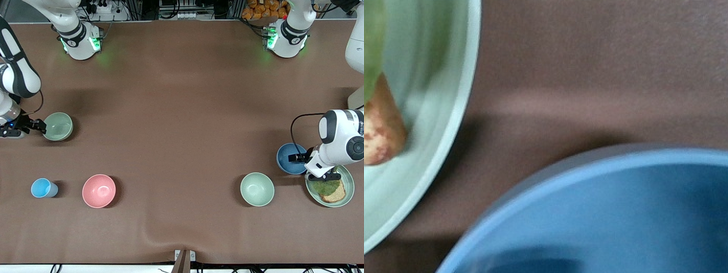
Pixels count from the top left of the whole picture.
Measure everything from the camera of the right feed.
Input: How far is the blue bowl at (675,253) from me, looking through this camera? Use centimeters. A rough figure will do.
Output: Somewhere near 16 cm.
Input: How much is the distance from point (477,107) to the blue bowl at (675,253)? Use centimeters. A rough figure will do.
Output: 9 cm
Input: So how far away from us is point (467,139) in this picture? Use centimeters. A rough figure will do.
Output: The depth is 14 cm.
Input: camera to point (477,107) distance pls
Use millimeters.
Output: It's roughly 141 mm from the lens.
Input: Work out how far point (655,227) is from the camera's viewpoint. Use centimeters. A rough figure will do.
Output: Maybe 15 cm.
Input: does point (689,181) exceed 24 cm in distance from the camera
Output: no
